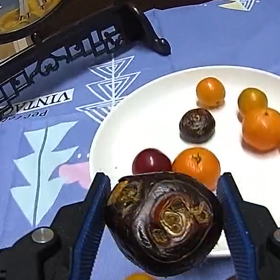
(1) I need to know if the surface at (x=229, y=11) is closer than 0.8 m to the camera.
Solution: Yes
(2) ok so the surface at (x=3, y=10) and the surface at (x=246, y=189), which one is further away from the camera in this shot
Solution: The surface at (x=3, y=10)
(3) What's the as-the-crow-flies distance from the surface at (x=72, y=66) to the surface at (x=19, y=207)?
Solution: 0.273 m
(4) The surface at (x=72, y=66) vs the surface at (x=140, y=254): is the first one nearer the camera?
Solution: No
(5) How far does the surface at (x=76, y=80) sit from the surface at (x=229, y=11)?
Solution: 0.356 m
